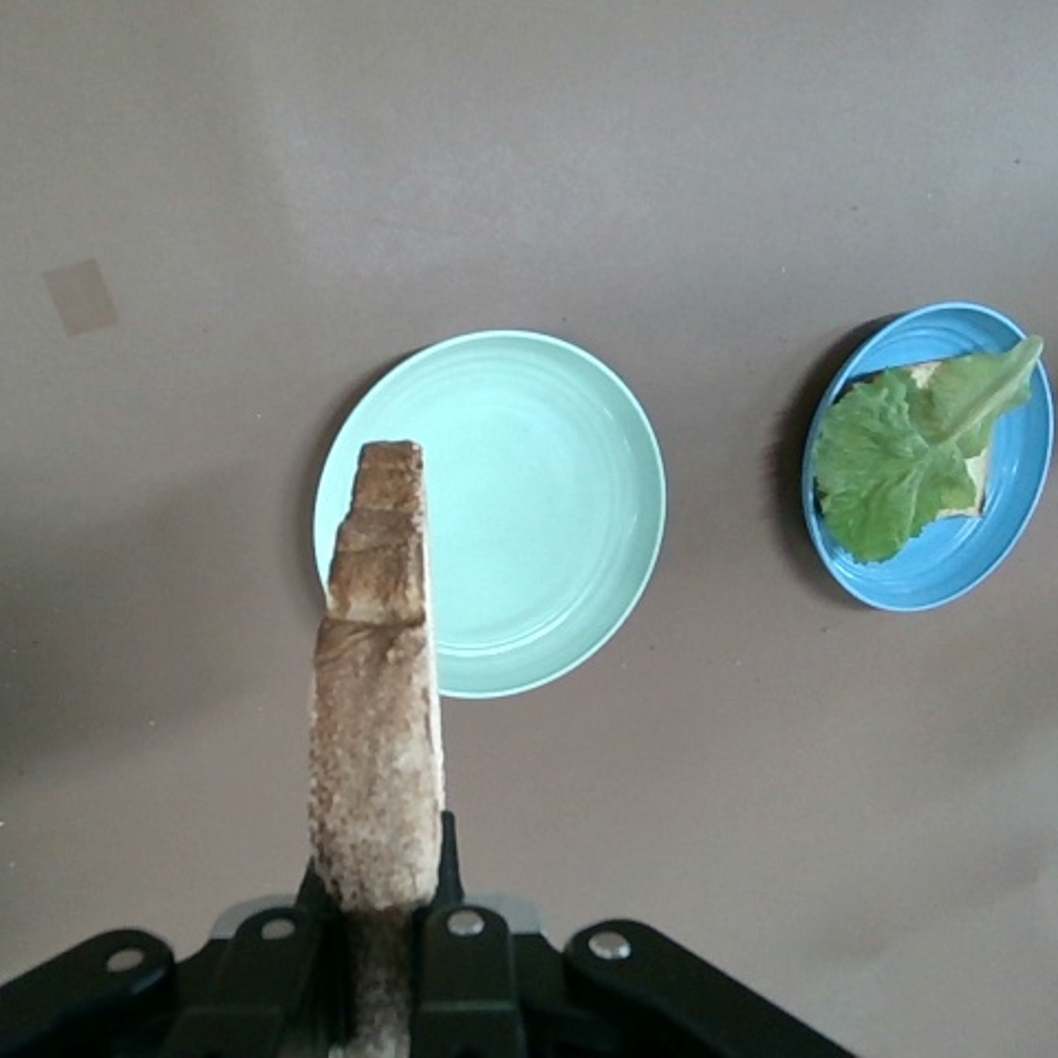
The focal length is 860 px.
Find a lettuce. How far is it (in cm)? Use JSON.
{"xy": [895, 441], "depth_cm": 50.5}
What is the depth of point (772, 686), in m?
0.568
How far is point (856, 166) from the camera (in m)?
0.499
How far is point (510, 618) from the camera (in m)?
0.484
